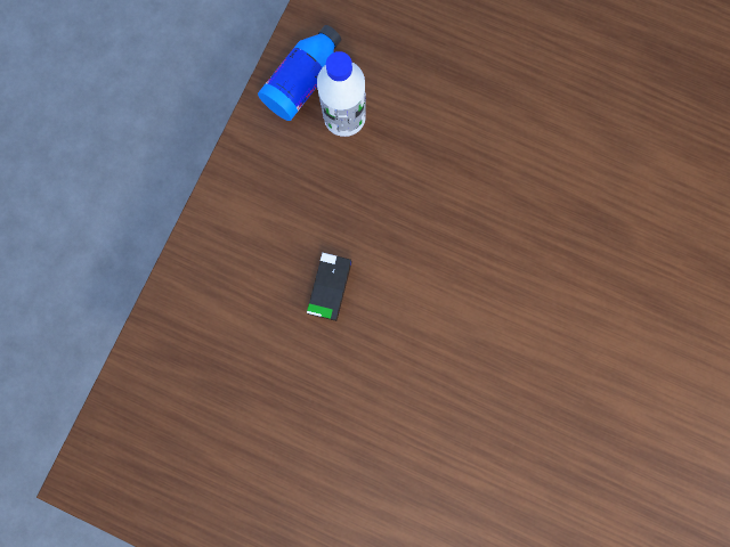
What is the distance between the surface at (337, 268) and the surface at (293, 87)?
roughly 24.3 cm
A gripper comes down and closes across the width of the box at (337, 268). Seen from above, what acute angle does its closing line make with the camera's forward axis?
roughly 76°
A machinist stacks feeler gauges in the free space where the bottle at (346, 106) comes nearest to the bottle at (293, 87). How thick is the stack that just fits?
roughly 1.9 cm
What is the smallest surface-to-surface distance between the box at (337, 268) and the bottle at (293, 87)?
roughly 18.6 cm
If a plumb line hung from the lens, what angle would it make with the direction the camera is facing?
roughly 8°
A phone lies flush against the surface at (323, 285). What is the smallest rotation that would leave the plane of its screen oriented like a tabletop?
roughly 0°
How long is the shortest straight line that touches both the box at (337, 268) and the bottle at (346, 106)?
roughly 16.7 cm
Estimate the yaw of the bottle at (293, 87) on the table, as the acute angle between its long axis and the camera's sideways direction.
roughly 54°
